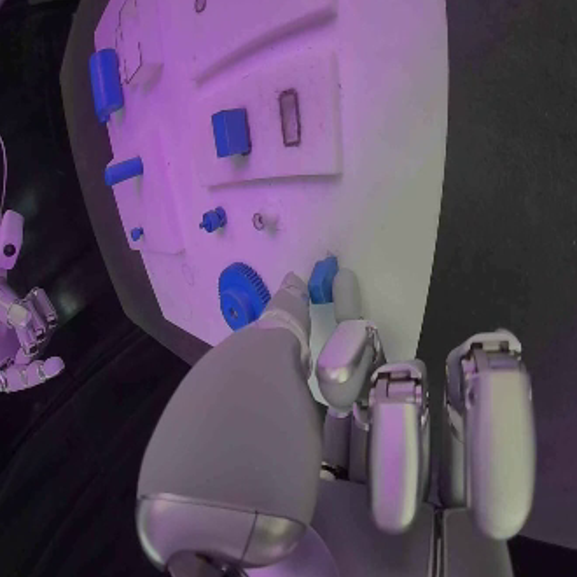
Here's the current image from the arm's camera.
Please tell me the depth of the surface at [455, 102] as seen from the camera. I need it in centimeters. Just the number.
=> 8.2
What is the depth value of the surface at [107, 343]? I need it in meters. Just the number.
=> 0.908
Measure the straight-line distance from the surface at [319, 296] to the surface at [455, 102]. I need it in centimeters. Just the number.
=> 10.9
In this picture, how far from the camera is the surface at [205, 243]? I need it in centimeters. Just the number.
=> 22.8
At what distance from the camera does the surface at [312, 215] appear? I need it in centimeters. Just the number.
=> 14.9
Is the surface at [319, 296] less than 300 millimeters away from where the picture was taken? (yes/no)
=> yes
